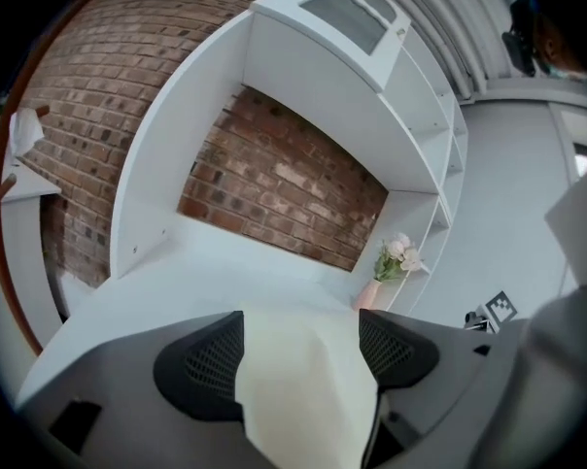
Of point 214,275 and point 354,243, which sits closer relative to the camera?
point 214,275

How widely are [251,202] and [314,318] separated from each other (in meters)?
0.409

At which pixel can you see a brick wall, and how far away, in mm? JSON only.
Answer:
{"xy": [280, 184], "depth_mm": 506}

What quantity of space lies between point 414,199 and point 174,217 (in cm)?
80.9

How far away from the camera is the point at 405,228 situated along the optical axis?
463 millimetres

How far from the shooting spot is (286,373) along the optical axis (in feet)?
0.578

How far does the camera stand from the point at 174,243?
35.2cm

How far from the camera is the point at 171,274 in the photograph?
0.821 ft

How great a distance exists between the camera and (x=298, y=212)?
21.91 inches

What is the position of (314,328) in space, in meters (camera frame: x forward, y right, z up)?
(0.305, 0.047, -0.221)

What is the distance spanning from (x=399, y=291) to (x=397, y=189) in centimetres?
50.2

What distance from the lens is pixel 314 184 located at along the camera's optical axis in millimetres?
548

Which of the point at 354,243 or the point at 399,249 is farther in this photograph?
the point at 354,243

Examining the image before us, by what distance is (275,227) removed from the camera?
542 millimetres

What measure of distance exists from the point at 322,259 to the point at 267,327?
44.1 centimetres

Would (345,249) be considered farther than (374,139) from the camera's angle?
Yes

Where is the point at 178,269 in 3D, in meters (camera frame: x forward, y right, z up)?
(0.276, -0.255, -0.076)

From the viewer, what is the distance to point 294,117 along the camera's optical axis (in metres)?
0.451
